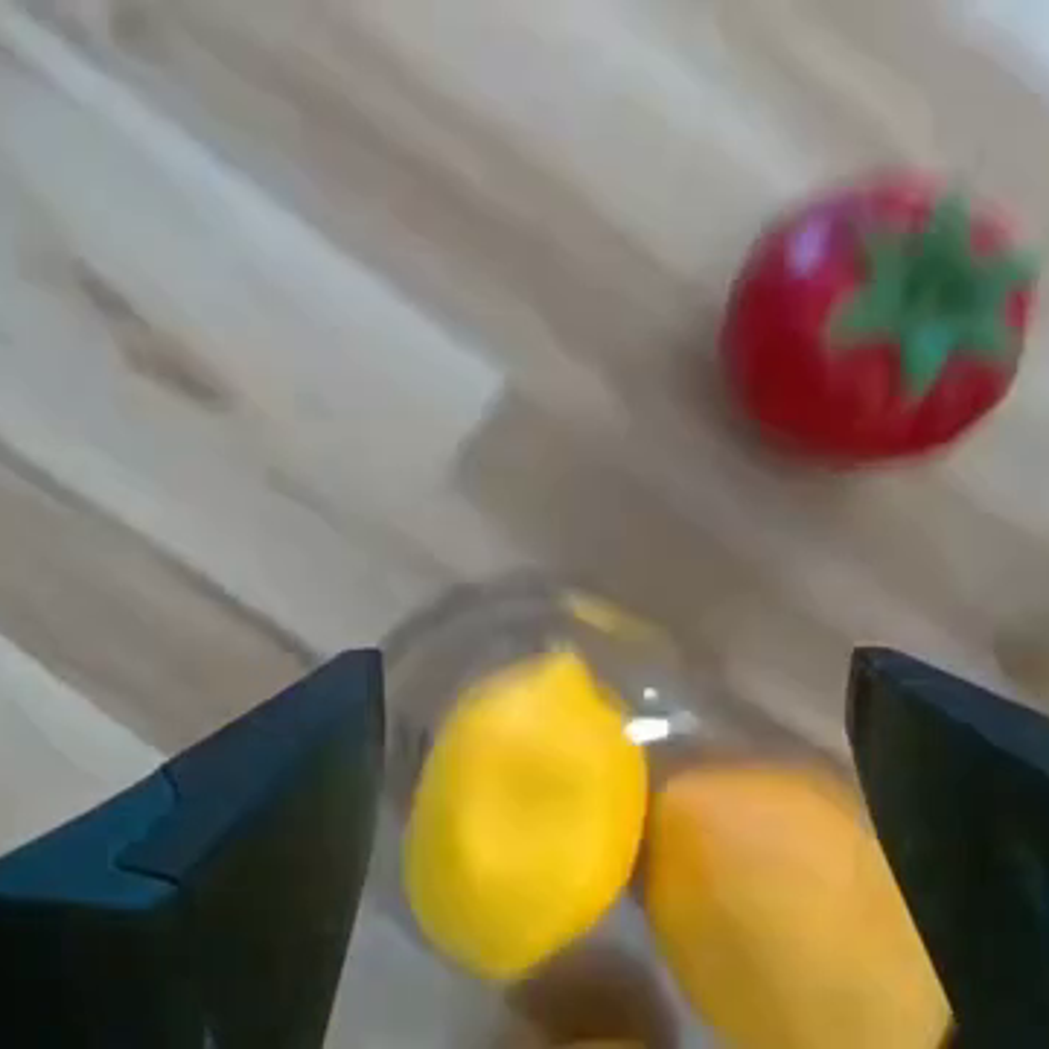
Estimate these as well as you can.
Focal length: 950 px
If the image were cropped to keep only x >= width / 2, would the red tomato at column 881, row 301 be cut out? -> no
If the red tomato at column 881, row 301 stays put and the yellow lemon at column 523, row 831 is nudged sideways toward it, is the yellow lemon nudged left or right? -> right
